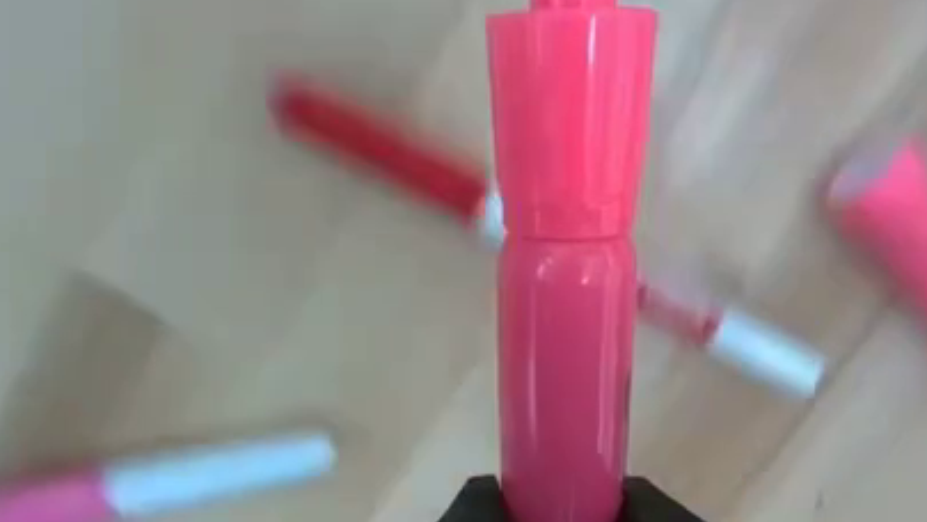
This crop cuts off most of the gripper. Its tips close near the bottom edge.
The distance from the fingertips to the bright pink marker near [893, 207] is 4 in.
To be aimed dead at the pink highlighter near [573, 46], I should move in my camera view up.
